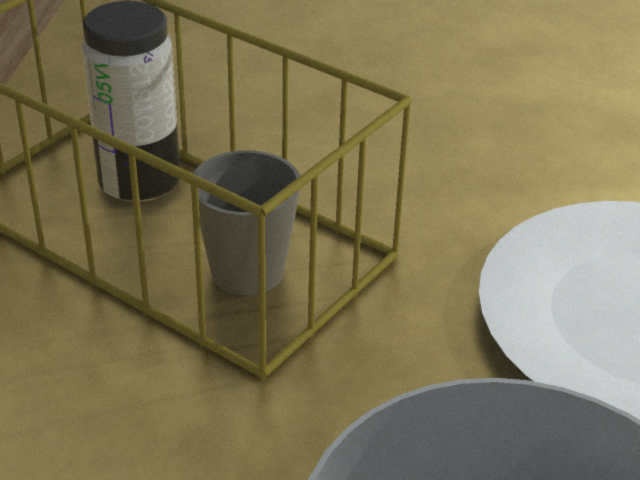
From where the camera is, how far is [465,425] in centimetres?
59.4

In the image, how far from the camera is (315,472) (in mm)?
528

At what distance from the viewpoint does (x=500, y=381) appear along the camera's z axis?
577 millimetres

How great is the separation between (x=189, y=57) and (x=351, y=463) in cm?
58.5

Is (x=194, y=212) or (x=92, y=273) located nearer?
(x=194, y=212)

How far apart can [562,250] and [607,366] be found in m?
0.115

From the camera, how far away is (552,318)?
0.780 metres

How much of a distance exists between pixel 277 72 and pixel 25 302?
36.1 cm

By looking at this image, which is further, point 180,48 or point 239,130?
point 239,130

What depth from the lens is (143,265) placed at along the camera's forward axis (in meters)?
0.753

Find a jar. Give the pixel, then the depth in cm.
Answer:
[131,94], 81.4 cm

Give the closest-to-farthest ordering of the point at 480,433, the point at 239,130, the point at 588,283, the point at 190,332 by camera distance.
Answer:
the point at 480,433, the point at 190,332, the point at 588,283, the point at 239,130

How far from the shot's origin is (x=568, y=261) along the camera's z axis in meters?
0.826

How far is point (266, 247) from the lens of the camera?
768 mm

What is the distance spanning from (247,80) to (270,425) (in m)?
0.416

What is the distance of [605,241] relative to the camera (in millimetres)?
842

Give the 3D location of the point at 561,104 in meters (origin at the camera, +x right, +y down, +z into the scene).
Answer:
(0.214, -0.120, 1.008)

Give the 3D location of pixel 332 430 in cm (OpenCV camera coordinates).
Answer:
(0.8, 11.8, 70.2)
